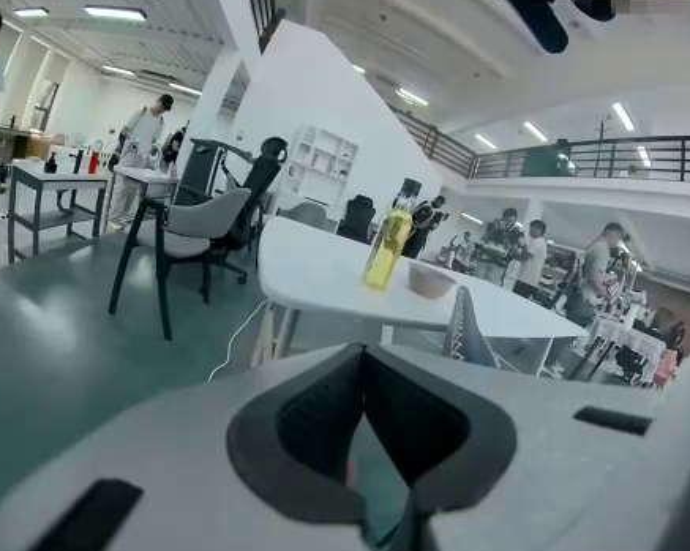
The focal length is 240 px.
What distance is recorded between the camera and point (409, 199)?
377 millimetres

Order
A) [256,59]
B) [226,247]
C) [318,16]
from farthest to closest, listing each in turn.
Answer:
[318,16]
[256,59]
[226,247]

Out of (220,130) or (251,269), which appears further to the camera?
(220,130)

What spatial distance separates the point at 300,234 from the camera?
65.1 cm

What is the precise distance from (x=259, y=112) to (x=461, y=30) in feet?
16.558

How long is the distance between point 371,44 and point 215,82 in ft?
17.738

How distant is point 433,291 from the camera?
1.571 feet

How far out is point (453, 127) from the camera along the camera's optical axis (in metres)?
6.349

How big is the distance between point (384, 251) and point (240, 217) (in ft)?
4.681

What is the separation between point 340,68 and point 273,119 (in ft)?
4.605

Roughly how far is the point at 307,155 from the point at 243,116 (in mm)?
1195

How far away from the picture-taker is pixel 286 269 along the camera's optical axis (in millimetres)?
354

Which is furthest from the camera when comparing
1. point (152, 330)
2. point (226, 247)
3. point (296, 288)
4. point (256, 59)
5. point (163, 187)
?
point (256, 59)

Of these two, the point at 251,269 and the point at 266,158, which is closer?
the point at 266,158

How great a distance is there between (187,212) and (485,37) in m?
6.726

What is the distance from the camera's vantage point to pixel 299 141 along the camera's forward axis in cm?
313.0

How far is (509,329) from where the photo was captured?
18.43 inches

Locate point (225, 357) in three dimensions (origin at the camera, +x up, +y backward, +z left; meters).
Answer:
(-0.401, -1.072, 0.561)

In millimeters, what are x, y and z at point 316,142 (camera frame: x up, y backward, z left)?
(1976, -3206, 451)

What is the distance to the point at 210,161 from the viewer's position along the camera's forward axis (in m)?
2.115

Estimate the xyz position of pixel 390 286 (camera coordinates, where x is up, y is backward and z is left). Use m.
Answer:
(-0.023, -0.475, -0.091)

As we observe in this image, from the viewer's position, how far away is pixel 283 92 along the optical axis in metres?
2.929
